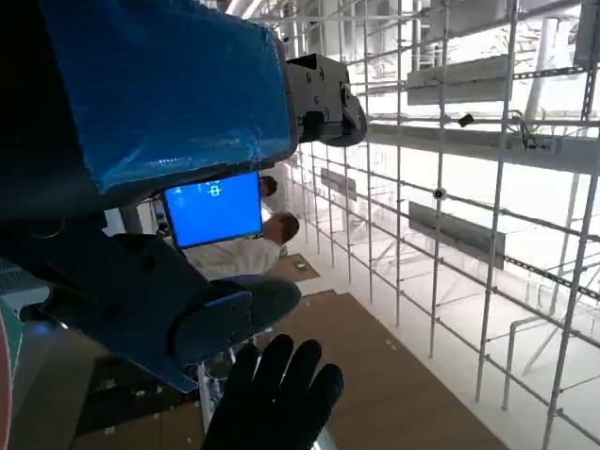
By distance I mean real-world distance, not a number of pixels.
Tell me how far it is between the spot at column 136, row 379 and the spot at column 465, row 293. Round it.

approx. 275 cm

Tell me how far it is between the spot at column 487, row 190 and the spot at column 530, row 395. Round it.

approx. 146 cm

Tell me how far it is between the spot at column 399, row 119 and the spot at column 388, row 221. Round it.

approx. 107 cm

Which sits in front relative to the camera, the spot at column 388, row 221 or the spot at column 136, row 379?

the spot at column 136, row 379

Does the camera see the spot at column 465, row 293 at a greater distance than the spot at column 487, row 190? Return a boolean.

true

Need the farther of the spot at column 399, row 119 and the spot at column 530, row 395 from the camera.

the spot at column 399, row 119

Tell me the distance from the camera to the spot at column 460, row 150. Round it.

approx. 268 cm

